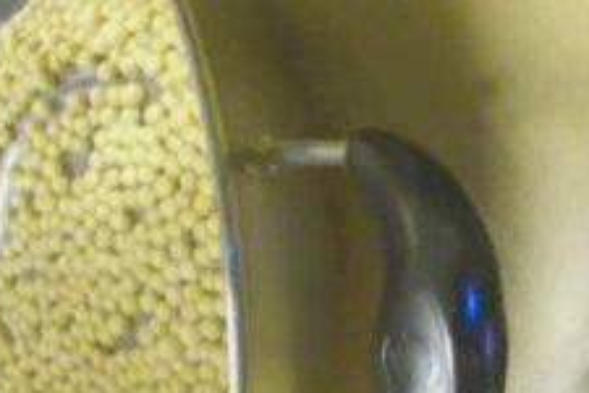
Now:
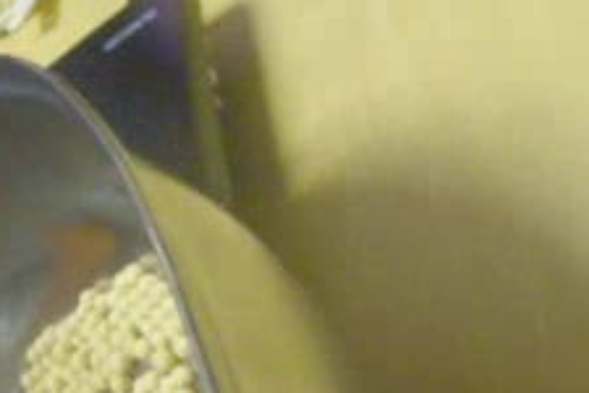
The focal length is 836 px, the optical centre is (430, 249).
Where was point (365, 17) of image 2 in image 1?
out of view
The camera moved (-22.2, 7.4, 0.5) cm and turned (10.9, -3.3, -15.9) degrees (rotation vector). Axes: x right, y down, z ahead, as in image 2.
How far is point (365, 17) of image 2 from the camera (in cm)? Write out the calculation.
Match in image 1: out of view, so can't triangulate
Estimated depth ≈ 37.8 cm
